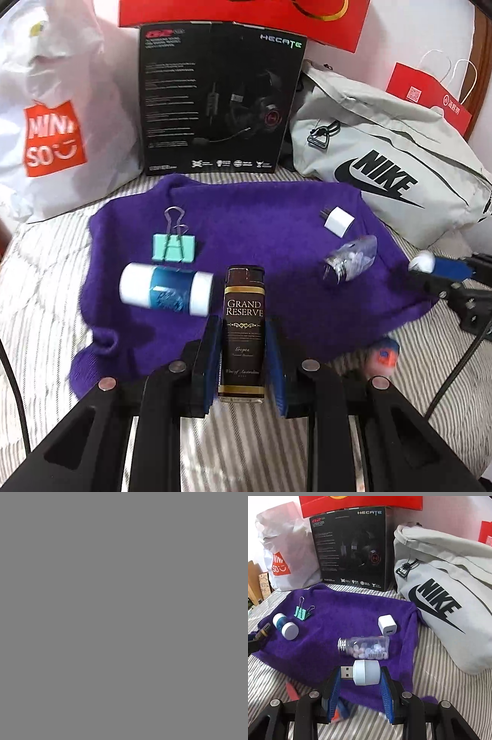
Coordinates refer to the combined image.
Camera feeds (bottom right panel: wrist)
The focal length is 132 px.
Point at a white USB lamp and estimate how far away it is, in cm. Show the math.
Pixel: (365, 672)
Edges: (360, 659), (360, 685)
Span in the image = 685 − 659 = 26 px
True span ≈ 2.3 cm
Depth = focal length × true span / span in the image = 132 × 2.3 / 26 = 11.7 cm
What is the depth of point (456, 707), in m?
0.150
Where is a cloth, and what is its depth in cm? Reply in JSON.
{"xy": [336, 619], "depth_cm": 28.6}
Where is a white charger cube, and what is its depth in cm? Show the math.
Pixel: (387, 625)
Edges: (383, 615), (391, 635)
Span in the image = √((391 − 383)² + (635 − 615)²) = 22 px
True span ≈ 3.9 cm
Depth = focal length × true span / span in the image = 132 × 3.9 / 22 = 23.4 cm
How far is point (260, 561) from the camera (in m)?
0.561
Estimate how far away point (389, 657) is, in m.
0.216
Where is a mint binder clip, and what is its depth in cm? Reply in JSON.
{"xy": [302, 613], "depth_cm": 28.9}
